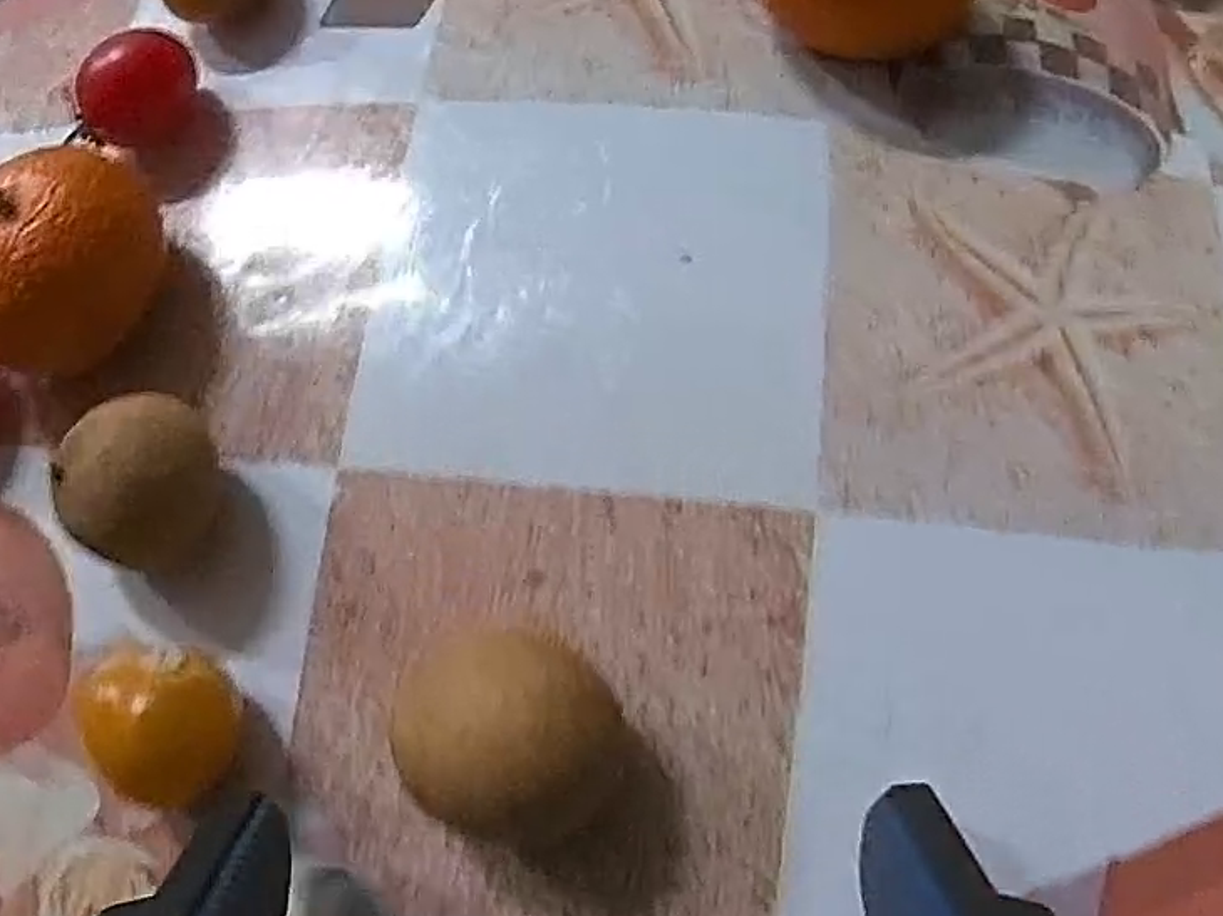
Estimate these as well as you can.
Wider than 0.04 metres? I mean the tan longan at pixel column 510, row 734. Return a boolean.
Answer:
false
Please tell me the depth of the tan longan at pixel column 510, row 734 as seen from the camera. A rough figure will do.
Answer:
4 inches
